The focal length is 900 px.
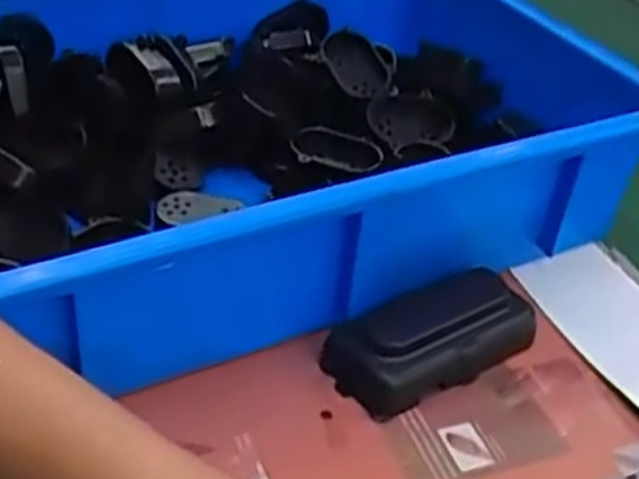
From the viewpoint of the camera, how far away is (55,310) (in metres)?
0.34

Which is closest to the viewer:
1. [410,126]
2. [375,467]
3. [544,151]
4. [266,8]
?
[375,467]

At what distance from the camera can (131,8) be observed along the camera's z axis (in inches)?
22.57

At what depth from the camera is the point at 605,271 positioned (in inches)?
20.09

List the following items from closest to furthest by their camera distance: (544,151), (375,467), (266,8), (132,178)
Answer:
(375,467)
(544,151)
(132,178)
(266,8)

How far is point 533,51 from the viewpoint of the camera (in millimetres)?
763

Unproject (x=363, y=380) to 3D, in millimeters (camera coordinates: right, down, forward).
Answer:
(20, 64, 412)

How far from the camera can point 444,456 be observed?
39.2 centimetres

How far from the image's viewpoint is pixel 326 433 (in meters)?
0.39

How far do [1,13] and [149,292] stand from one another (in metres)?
0.26

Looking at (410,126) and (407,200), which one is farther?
(410,126)

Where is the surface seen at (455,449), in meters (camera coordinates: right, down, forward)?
(0.059, 0.092, 0.395)

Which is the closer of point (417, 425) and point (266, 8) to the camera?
point (417, 425)

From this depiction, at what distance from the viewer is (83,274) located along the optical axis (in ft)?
1.10

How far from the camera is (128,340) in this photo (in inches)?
14.83

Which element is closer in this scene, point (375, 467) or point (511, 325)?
point (375, 467)

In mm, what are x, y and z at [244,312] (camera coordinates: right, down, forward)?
(-33, 32, 397)

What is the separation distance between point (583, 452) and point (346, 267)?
133 millimetres

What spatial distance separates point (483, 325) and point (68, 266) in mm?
199

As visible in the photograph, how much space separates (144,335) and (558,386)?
7.84 inches

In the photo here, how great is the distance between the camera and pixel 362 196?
1.268ft

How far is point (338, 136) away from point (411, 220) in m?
0.15

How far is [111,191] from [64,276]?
164mm
